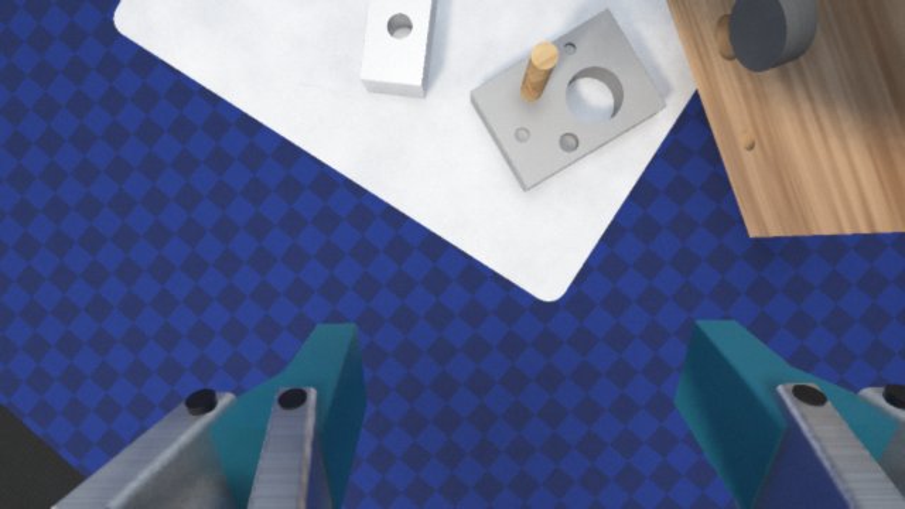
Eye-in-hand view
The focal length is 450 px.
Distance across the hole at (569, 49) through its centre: 0.3 in
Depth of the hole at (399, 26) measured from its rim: 0.7 in
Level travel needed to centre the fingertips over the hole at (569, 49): 5.9 in
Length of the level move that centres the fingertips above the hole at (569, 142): 3.9 in
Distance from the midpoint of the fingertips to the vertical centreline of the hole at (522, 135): 3.7 in
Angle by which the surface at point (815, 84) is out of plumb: 0 degrees
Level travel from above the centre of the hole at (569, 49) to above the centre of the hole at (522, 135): 2.2 in
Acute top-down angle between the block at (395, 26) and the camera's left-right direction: 83 degrees
